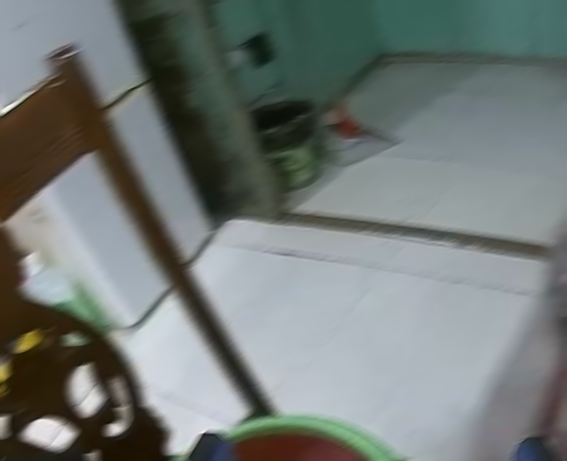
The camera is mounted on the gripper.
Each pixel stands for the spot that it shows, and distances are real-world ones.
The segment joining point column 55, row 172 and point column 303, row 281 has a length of 1.14 meters.
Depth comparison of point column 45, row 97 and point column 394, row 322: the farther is point column 394, row 322.
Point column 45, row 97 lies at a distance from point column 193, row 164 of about 1.48 meters.
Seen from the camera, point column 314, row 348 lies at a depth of 1.33 meters.
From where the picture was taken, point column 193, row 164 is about 1.90 meters away.
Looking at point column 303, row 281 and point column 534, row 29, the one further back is point column 534, row 29.
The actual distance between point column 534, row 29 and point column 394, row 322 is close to 1.73 meters.
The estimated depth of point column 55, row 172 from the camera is 0.45 meters.
